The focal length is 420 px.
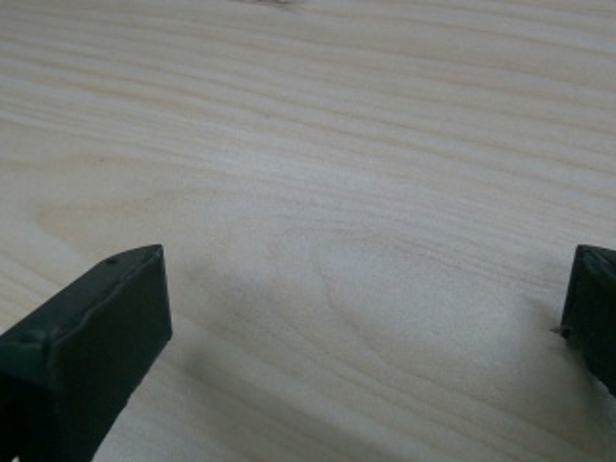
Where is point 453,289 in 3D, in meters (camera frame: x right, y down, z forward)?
(0.037, 0.015, 0.104)

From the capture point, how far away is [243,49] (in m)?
0.160

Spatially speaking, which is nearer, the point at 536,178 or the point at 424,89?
the point at 536,178

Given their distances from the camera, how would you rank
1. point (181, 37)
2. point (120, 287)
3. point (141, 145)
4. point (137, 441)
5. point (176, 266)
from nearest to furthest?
point (120, 287) → point (137, 441) → point (176, 266) → point (141, 145) → point (181, 37)

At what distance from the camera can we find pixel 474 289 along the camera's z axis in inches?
4.06

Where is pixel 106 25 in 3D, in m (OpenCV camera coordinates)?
(-0.084, -0.086, 0.178)

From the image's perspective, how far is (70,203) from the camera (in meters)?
0.134

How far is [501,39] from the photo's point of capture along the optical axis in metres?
0.145

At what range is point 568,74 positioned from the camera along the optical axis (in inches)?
5.24

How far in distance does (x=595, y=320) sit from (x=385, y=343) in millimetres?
44

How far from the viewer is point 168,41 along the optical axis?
16.8cm

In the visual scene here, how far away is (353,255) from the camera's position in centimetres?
11.2

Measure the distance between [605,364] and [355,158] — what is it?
0.082 metres

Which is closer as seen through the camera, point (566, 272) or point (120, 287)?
point (120, 287)

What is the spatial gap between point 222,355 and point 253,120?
0.254ft

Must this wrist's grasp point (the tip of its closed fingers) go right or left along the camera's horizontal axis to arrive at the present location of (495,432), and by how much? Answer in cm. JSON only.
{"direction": "right", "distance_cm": 2.6}

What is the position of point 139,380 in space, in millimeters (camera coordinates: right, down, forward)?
(-30, 27, 76)

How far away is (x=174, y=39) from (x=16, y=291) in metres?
0.109

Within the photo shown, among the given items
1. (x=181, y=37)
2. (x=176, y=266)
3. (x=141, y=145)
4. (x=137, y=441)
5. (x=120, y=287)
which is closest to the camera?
(x=120, y=287)

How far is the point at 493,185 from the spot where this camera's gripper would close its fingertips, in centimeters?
4.4

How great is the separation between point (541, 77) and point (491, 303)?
8.2cm

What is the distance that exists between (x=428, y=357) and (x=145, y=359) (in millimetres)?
61

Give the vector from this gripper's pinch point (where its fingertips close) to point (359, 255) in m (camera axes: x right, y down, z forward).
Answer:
(0.000, 0.000, 0.000)

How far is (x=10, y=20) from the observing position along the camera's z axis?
189 mm

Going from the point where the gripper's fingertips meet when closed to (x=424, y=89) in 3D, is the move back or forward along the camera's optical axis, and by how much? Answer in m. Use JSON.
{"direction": "forward", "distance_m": 0.026}

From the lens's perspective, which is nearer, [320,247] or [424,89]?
[320,247]

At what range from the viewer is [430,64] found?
0.470 ft
